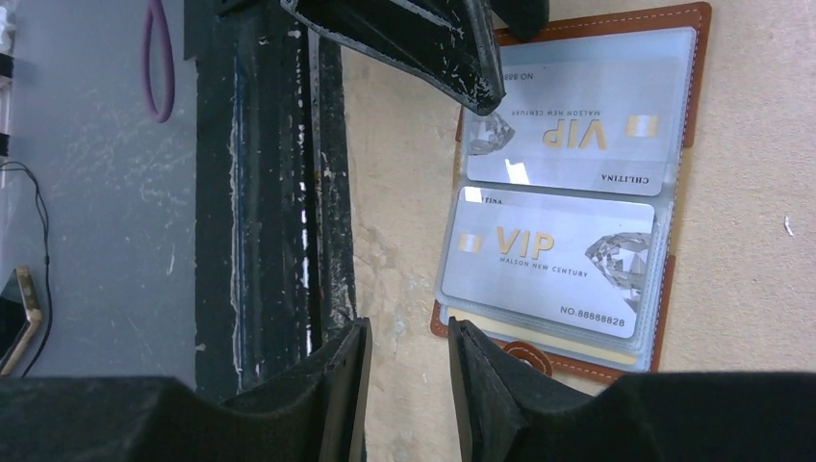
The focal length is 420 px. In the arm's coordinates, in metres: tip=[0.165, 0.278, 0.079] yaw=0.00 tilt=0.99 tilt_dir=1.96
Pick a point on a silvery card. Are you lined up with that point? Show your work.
Silvery card: pixel (548, 259)
Spot straight below the gripper: (480, 327)
Gap right in the image ≈ 0.037 m
Gap up in the image ≈ 0.030 m
Image right, in the arm's axes = (cos(yaw), sin(yaw)) = (cos(0.00), sin(0.00)) = (1.000, 0.000)
Image up, in the arm's axes = (-sin(yaw), cos(yaw)) = (0.000, 1.000)
Move = gap right × image right + gap up × image up = 0.037 × (1.000, 0.000) + 0.030 × (0.000, 1.000) = (0.037, 0.030) m
Goal = tip + move = (0.165, 0.278) + (0.037, 0.030) = (0.202, 0.308) m
Length of the move = √(0.037² + 0.030²) = 0.048 m
Lined up (within 0.02 m)? 0.048 ≥ 0.02, so no
